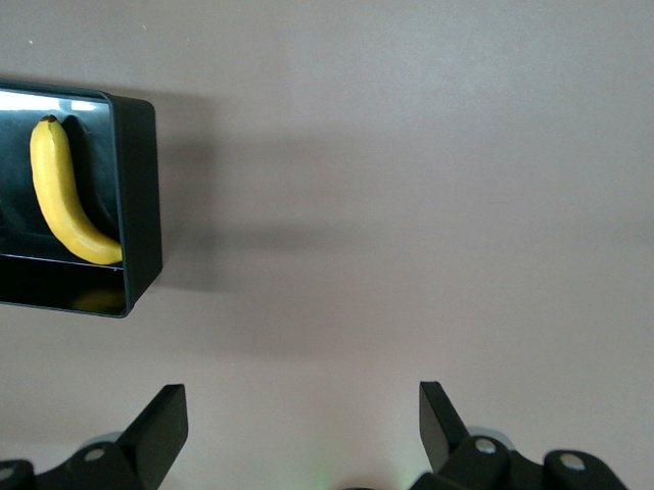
the point at (473,462) or the point at (446,30) farther away: The point at (446,30).
est. distance the point at (528,172) to the point at (473,462): 431 millimeters.
farther from viewpoint the point at (319,307) vs the point at (528,172): The point at (319,307).
true distance the point at (103,263) to the point at (319,307): 282 millimeters.
